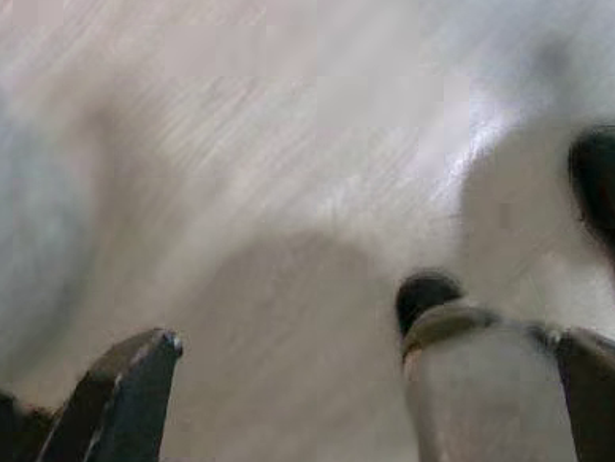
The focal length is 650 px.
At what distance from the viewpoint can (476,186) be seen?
0.602 meters

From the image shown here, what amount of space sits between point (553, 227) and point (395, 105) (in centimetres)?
18.5

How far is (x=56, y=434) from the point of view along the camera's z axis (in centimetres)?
8.1

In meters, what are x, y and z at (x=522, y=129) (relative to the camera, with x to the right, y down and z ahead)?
(0.196, -0.092, 0.588)

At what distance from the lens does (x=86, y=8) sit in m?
0.616

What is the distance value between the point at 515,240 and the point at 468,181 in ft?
0.232

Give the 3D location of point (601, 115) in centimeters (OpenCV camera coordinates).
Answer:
(26.5, -10.4, 57.7)

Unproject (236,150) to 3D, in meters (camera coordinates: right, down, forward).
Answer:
(-0.066, -0.076, 0.615)

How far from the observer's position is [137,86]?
2.027 feet

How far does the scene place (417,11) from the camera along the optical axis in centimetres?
58.3

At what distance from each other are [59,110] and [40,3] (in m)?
0.100

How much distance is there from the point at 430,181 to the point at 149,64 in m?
0.285

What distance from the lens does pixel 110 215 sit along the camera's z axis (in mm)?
636

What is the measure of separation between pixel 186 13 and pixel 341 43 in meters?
0.147

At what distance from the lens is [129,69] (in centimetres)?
61.7

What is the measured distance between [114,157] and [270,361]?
0.248 m

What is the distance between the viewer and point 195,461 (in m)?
0.656

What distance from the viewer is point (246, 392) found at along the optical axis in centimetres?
64.4
